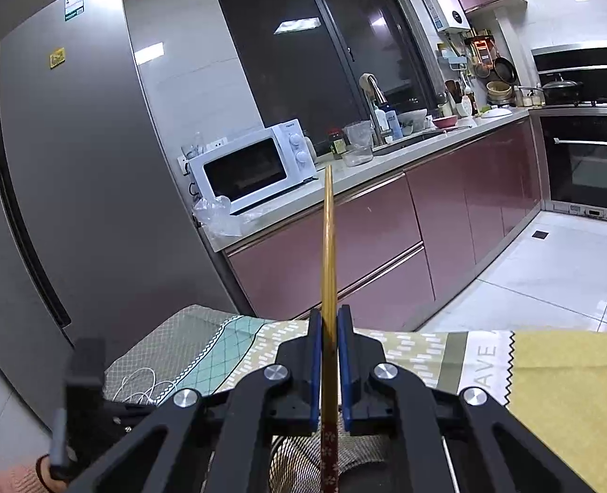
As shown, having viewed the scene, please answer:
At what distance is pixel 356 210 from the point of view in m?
1.00

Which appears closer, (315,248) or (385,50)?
(315,248)

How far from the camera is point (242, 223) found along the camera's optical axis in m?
0.81

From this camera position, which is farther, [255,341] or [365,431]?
[255,341]

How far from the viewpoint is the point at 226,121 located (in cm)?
130.0

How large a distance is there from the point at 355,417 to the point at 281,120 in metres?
1.61

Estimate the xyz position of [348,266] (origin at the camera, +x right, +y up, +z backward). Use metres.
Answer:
(0.160, -0.073, -1.026)

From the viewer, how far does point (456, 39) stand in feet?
5.61

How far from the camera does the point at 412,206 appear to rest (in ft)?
3.61

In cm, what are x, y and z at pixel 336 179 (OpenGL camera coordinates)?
(11.3, 23.6, -99.7)

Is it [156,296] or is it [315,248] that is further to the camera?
[315,248]

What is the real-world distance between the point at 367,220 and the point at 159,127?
103.6 cm

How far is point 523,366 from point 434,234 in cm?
106.2

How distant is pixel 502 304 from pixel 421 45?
6.443 ft

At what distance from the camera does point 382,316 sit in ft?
3.74

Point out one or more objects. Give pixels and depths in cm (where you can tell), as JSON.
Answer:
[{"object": "red-patterned golden chopstick", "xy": [328, 249]}, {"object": "tablecloth", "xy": [485, 355], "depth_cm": 23.2}]

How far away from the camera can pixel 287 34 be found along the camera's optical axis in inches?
54.90

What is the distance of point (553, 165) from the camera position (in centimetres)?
143.9
